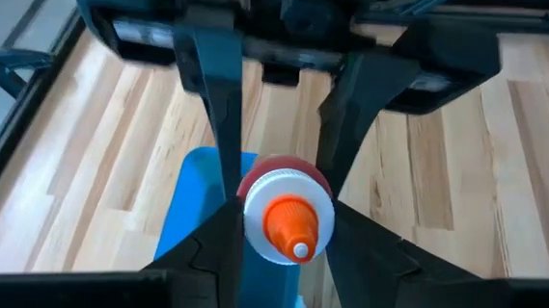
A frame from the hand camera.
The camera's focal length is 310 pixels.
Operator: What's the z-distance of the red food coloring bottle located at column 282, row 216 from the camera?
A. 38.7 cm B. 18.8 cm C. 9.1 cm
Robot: C. 9.1 cm
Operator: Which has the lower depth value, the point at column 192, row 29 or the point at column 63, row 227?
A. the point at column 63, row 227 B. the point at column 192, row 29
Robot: B. the point at column 192, row 29
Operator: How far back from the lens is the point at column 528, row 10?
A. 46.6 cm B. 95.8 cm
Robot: A. 46.6 cm
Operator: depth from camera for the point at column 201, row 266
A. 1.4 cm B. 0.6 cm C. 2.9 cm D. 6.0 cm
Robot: D. 6.0 cm
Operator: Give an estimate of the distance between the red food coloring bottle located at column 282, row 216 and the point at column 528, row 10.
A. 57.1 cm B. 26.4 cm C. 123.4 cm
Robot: A. 57.1 cm
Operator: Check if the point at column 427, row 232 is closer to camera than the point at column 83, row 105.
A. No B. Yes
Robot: B. Yes
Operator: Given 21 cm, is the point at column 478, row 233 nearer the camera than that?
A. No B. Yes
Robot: A. No
